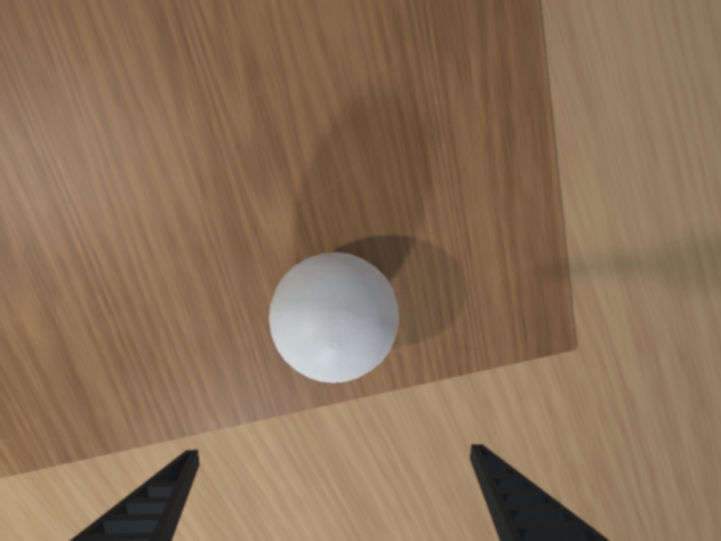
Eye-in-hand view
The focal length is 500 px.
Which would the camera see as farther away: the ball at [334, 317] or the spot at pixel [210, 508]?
the spot at pixel [210, 508]
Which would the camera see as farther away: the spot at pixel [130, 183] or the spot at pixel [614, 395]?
the spot at pixel [614, 395]
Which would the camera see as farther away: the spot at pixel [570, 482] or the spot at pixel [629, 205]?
the spot at pixel [570, 482]
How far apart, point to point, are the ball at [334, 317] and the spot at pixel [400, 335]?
7.2 cm
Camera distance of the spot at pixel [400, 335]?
25.8 cm
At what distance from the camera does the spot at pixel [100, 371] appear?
25.8 cm
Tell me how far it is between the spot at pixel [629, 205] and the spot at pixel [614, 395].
10.5 cm
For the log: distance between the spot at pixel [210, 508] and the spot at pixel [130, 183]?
18.8 cm
